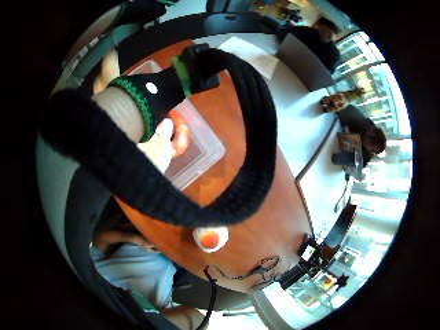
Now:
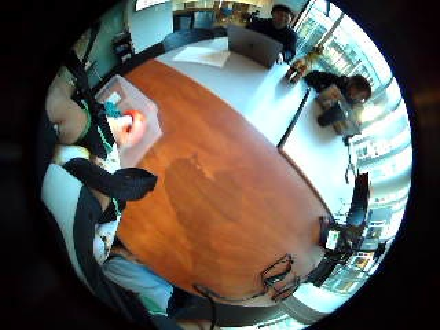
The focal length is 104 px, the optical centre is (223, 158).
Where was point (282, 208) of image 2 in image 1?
[282, 222]
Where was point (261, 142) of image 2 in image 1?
[285, 172]
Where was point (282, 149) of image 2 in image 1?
[298, 181]
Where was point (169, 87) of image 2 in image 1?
[215, 92]
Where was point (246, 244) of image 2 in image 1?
[252, 244]
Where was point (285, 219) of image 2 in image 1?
[281, 230]
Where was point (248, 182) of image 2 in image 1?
[267, 203]
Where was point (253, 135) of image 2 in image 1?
[282, 166]
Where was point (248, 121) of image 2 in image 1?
[282, 153]
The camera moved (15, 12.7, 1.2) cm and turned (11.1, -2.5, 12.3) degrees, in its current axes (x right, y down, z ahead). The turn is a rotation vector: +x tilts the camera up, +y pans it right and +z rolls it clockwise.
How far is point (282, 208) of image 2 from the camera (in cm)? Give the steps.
In image 1: (282, 222)
Lens distortion: too large to triangulate
Depth: about 30.3 cm
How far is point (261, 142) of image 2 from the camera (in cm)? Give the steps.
In image 1: (285, 172)
Lens distortion: too large to triangulate
Depth: about 33.6 cm
